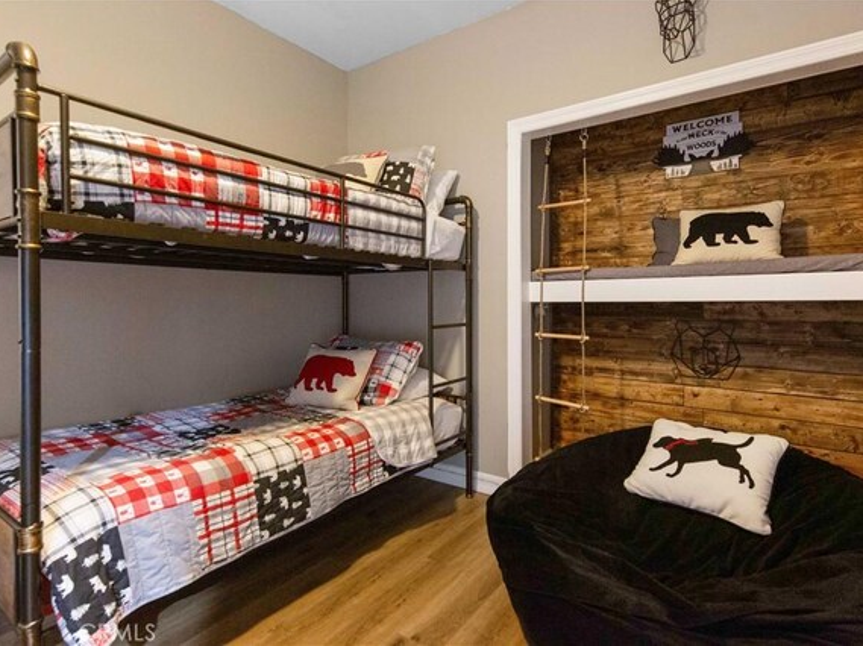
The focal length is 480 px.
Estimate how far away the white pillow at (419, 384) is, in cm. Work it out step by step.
Edge pixels: (399, 400), (436, 373)
True size ≈ 25.0 cm
Size in pixels = √((436 − 399)² + (400 − 373)²) = 46 px
Depth = focal length × true size / size in pixels = 480 × 25.0 / 46 = 260.9 cm
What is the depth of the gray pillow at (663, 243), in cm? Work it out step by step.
Edge pixels: (665, 216), (665, 265)
True size ≈ 26.3 cm
Size in pixels = 265 − 216 = 49 px
Depth = focal length × true size / size in pixels = 480 × 26.3 / 49 = 257.6 cm
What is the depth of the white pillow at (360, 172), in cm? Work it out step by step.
Edge pixels: (325, 167), (388, 157)
True size ≈ 35.5 cm
Size in pixels = √((388 − 325)² + (167 − 157)²) = 64 px
Depth = focal length × true size / size in pixels = 480 × 35.5 / 64 = 266.2 cm
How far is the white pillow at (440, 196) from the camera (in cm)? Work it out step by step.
Edge pixels: (451, 169), (429, 216)
True size ≈ 29.4 cm
Size in pixels = √((451 − 429)² + (216 − 169)²) = 52 px
Depth = focal length × true size / size in pixels = 480 × 29.4 / 52 = 271.4 cm
